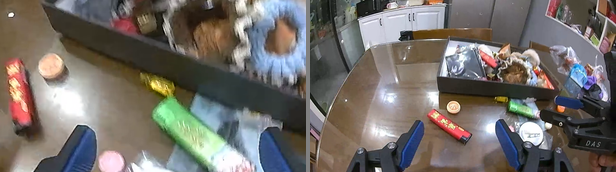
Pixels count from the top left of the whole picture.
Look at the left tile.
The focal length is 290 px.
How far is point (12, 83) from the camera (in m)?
0.23
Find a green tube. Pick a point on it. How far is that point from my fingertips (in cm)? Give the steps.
Where the fingertips would meet: pixel (178, 131), depth ≈ 12.9 cm
Green tube: pixel (200, 140), depth ≈ 19.1 cm
Ahead = object depth - fingertip depth = 19.1 - 12.9 = 6.2 cm
Right of the fingertips ≈ 1.5 cm
Down from the fingertips ≈ 2.4 cm
Straight-line distance = sqrt(ahead^2 + right^2 + down^2) = sqrt(6.2^2 + 1.5^2 + 2.4^2) = 6.8 cm
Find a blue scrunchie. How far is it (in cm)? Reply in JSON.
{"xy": [282, 41], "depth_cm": 20.1}
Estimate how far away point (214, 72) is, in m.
0.20
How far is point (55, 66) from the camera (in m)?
0.25
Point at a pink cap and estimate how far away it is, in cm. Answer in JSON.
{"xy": [111, 162], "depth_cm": 19.0}
